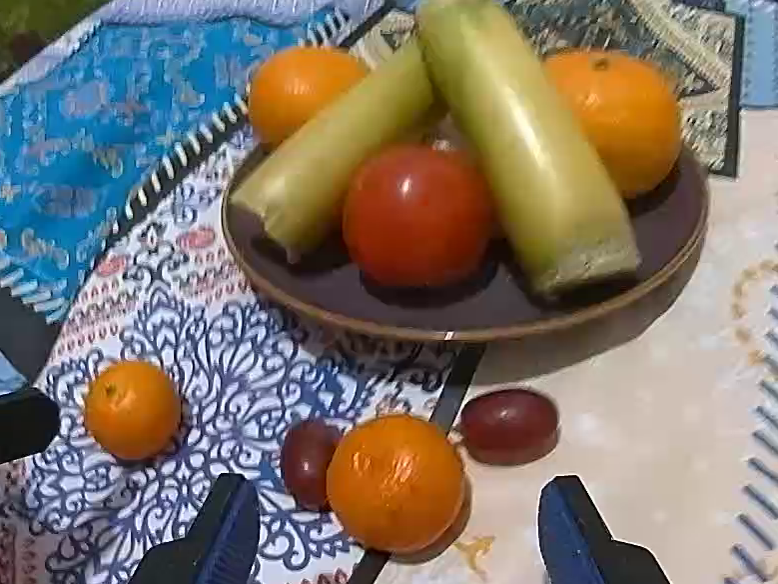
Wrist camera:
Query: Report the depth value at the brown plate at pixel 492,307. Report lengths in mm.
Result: Roughly 194 millimetres.
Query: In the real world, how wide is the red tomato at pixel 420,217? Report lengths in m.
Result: Maybe 0.047 metres.
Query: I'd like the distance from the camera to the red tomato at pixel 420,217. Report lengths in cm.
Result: Roughly 18.1 centimetres from the viewpoint.
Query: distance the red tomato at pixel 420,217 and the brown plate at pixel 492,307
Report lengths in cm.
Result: approx 3.7 centimetres
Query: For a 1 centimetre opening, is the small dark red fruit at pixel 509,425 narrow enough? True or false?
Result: False
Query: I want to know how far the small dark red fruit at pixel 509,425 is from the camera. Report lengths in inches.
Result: The camera is 6.6 inches from the small dark red fruit at pixel 509,425.
